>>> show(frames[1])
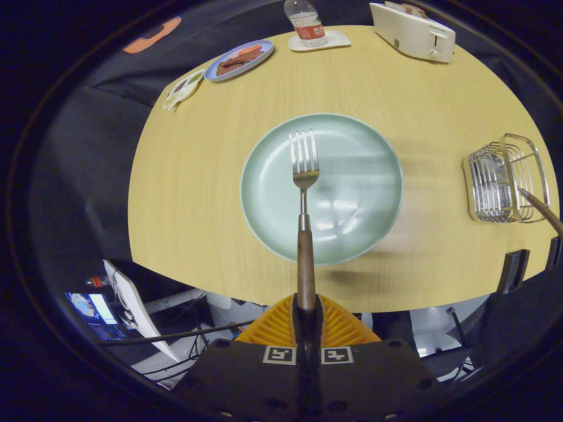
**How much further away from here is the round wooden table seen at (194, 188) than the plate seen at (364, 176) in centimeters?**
11.4

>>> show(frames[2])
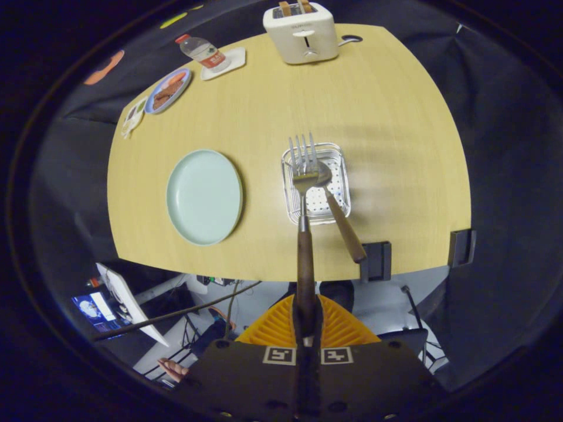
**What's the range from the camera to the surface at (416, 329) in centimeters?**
45.5

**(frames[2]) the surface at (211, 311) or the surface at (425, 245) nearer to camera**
surface at (425, 245)

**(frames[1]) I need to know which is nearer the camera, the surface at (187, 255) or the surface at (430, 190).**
surface at (430, 190)

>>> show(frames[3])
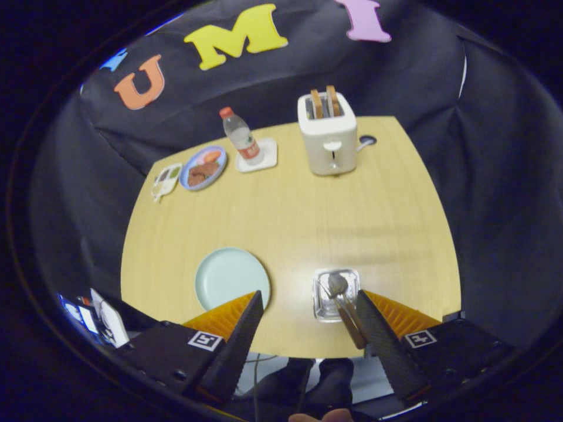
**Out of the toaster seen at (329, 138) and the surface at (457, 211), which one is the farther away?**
surface at (457, 211)

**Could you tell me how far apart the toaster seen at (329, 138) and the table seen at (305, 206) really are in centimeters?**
18.7

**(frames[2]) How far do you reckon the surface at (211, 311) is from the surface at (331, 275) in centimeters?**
171.4

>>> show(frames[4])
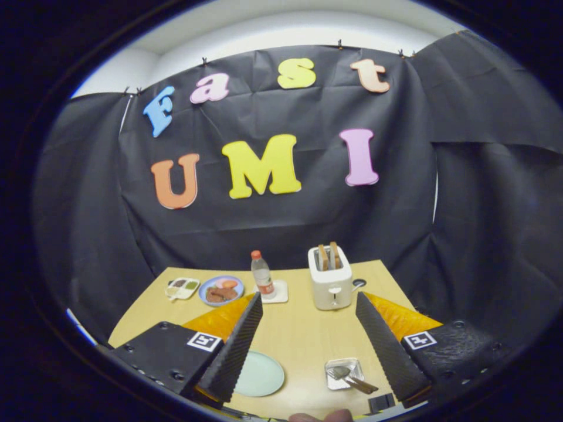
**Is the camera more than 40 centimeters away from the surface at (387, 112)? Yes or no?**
Yes

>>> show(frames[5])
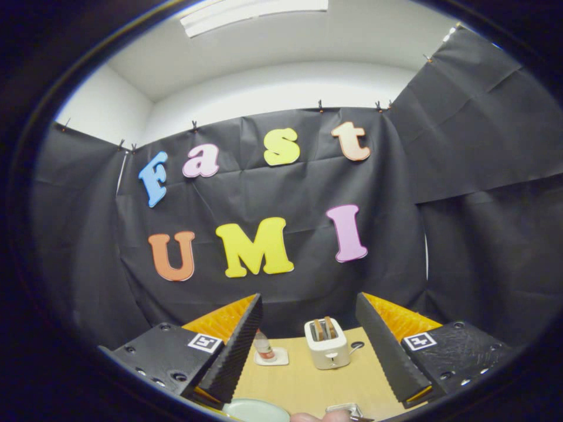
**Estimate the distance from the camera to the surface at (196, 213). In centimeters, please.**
87.0

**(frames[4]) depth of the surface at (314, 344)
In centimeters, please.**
38.2

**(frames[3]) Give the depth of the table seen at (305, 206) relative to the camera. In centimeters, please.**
44.2

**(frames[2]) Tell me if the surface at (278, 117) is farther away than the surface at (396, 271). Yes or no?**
Yes

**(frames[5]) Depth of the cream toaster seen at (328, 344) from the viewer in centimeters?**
40.6

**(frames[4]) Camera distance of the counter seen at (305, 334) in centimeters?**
43.1

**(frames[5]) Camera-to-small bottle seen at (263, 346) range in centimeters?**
47.2

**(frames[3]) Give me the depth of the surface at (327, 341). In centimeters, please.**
27.7

